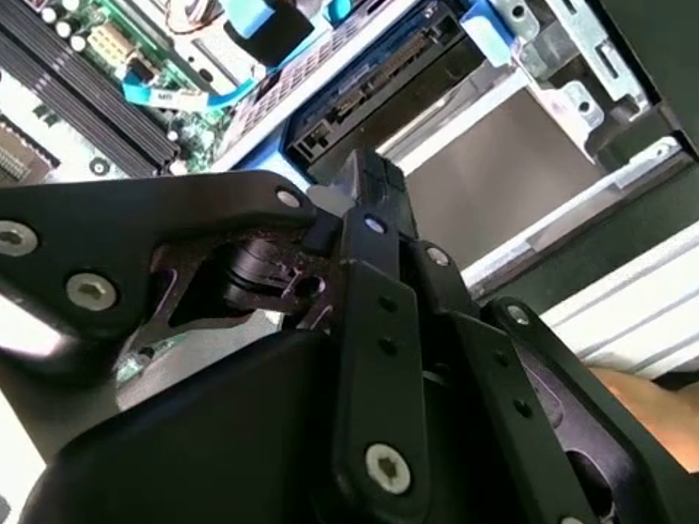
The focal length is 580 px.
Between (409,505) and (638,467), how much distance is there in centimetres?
5.1

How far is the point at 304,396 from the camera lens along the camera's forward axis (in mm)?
80

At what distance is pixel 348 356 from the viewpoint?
8.0cm

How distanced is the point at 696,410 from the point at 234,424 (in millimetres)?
500

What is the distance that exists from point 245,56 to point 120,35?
65 mm

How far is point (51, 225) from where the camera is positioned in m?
0.08

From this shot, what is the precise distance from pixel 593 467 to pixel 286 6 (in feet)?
0.34

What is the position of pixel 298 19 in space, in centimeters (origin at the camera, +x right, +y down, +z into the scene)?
(-1.0, -5.0, 11.6)

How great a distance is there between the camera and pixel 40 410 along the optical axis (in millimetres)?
67

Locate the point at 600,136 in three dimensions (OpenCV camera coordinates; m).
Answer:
(0.074, -0.037, 0.170)

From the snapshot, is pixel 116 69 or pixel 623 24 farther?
pixel 116 69

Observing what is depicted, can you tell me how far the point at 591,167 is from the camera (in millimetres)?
200

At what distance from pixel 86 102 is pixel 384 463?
0.30m

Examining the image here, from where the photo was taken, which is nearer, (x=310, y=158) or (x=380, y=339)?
(x=380, y=339)

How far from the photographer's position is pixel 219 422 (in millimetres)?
69

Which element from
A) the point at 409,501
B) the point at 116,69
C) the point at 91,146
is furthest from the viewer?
the point at 91,146

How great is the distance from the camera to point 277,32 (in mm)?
115

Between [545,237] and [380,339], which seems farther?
[545,237]

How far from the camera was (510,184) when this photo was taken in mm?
243

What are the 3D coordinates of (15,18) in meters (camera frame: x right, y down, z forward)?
(-0.169, -0.123, 0.276)

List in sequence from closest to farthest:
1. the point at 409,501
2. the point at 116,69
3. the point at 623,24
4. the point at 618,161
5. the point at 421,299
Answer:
1. the point at 409,501
2. the point at 421,299
3. the point at 623,24
4. the point at 618,161
5. the point at 116,69

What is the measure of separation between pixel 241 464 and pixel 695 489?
7.5 centimetres

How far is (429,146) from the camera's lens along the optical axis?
181 millimetres
